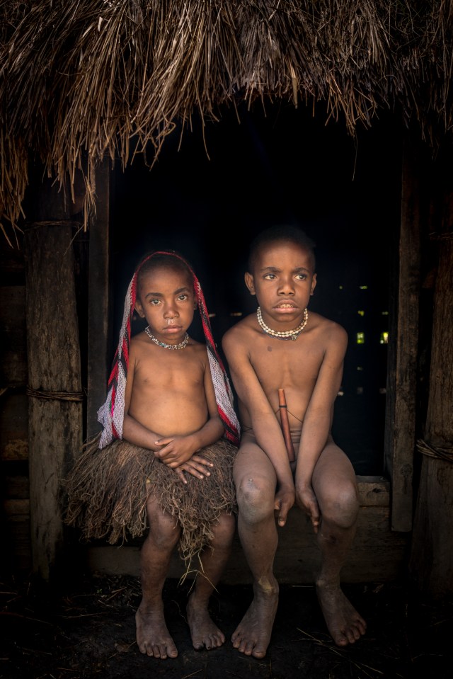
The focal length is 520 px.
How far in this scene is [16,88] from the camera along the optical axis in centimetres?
212

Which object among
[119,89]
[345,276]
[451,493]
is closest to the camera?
[119,89]

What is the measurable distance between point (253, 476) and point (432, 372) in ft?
3.53

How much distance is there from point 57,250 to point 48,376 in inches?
26.3

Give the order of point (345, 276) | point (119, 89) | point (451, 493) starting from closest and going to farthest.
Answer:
1. point (119, 89)
2. point (451, 493)
3. point (345, 276)

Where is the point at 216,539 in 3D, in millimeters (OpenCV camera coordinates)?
(-43, 906, 2332)

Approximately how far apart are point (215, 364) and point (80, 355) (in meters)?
0.73

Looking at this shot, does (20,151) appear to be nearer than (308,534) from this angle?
Yes

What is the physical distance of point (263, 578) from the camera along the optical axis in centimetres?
228

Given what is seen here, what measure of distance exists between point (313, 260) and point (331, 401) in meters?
0.74

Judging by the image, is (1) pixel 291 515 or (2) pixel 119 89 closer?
(2) pixel 119 89

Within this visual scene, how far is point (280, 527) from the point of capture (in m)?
2.79

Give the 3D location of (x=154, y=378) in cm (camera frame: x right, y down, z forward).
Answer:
(-37, 20, 268)

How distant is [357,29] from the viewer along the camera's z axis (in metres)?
2.03

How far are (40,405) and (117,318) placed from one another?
1.04 metres

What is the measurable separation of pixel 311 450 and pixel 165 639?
1.07m

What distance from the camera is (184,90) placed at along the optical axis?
6.56ft

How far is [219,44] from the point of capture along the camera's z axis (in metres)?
2.01

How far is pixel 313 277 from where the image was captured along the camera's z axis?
2.69m

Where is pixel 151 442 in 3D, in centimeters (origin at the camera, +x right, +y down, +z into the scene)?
(-36, 50, 251)

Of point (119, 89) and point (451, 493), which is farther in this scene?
point (451, 493)

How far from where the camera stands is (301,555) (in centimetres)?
277

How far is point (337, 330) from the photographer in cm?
266
